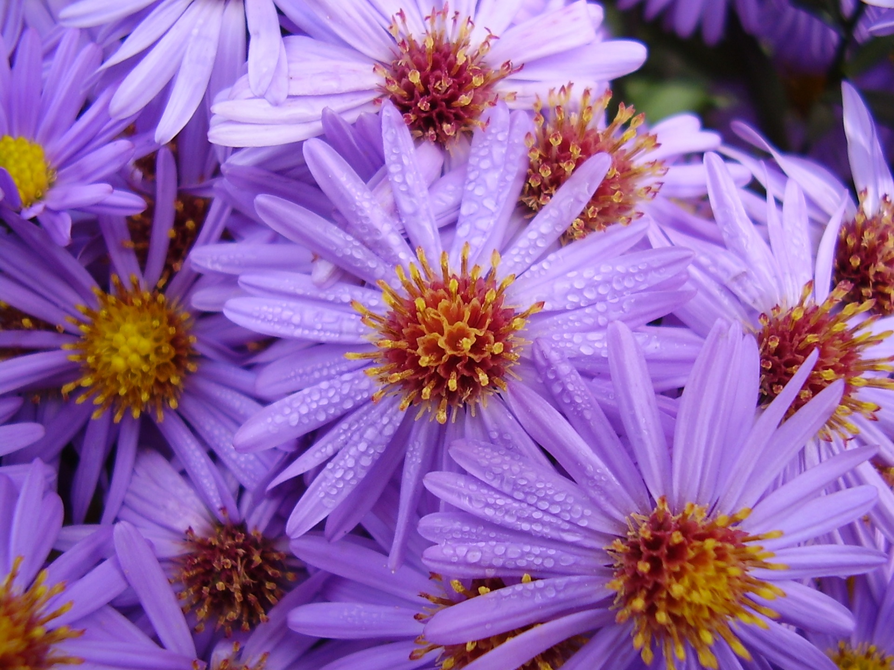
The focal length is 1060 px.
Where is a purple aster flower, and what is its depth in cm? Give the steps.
Location: (450, 321)
Endpoints: (236, 435), (644, 224)
Size in the image = √((644 − 236)² + (435 − 224)²) = 459 px
Physical size ≈ 3.3 cm
Depth = focal length × physical size ÷ size in the image = 1060 × 3.3 ÷ 459 = 7.6 cm
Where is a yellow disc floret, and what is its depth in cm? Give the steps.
Location: (133, 352)
Endpoints: (119, 420), (135, 279)
Size in the image = √((135 − 119)² + (420 − 279)²) = 142 px
Physical size ≈ 1.2 cm
Depth = focal length × physical size ÷ size in the image = 1060 × 1.2 ÷ 142 = 9.0 cm
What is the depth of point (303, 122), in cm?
7.8
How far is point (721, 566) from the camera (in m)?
0.074
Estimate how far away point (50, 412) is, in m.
0.086
